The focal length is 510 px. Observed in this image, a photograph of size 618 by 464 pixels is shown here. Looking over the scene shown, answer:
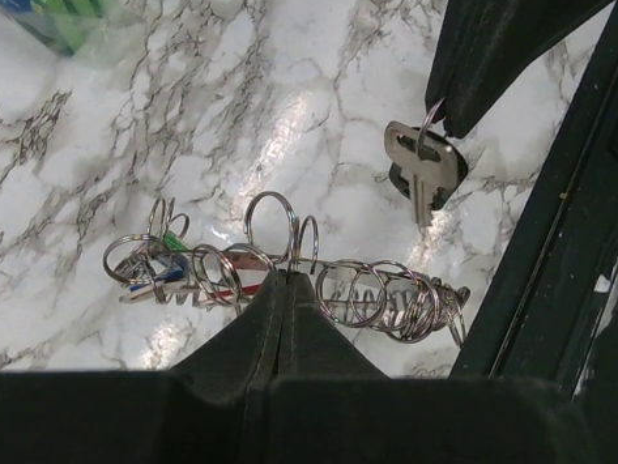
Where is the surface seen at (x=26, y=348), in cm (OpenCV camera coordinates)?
(-20.2, 8.3, 36.6)

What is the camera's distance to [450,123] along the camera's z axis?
130 millimetres

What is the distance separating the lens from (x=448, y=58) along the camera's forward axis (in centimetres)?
12.3

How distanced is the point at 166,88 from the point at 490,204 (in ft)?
0.960

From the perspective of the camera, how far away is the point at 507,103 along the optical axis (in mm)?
466

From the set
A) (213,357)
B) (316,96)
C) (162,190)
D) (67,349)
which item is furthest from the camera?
(316,96)

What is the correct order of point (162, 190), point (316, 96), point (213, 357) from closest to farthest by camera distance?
point (213, 357)
point (162, 190)
point (316, 96)

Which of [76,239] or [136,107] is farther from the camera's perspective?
[136,107]

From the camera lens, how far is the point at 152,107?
415mm

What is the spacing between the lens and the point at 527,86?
473mm

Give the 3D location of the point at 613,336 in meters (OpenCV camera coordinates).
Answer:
(0.259, 0.089, 0.432)

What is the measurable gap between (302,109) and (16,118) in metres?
0.228

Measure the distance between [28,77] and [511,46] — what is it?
0.403m

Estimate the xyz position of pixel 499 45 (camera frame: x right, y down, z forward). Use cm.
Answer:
(4.4, -4.3, 11.6)

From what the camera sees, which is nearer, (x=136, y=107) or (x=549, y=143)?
(x=136, y=107)

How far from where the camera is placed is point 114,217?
15.49 inches

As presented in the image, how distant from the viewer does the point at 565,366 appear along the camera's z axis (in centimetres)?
42.2

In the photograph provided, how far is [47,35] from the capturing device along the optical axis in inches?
15.02

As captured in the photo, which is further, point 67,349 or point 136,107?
point 136,107

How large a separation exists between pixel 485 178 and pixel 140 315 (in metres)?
0.308

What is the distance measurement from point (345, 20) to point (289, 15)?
0.168ft

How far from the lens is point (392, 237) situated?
42.3 centimetres

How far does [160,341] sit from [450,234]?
248mm
